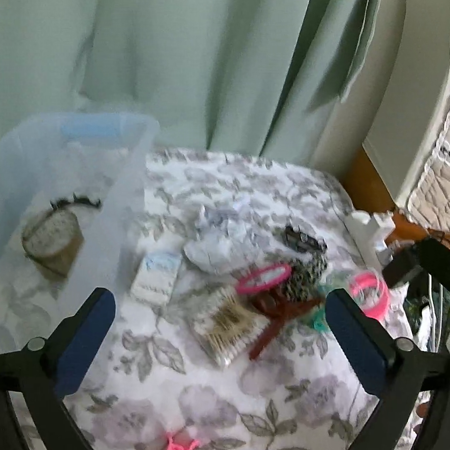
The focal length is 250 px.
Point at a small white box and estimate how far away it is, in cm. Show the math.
Position in the image: (155, 275)
Opposite edges: (136, 271), (174, 283)
Span in the image = sqrt((174 - 136)^2 + (283 - 271)^2) = 40 px
True span: about 4.8 cm
Depth = focal length * true span / span in the image = 250 * 4.8 / 40 = 30.0 cm
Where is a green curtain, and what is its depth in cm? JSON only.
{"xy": [136, 37], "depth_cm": 32.5}
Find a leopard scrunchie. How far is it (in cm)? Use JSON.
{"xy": [304, 275], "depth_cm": 29.7}
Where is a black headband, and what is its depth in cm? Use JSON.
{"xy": [78, 200], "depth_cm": 31.5}
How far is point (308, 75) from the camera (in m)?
0.380
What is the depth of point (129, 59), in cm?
36.1
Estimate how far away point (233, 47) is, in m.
0.368
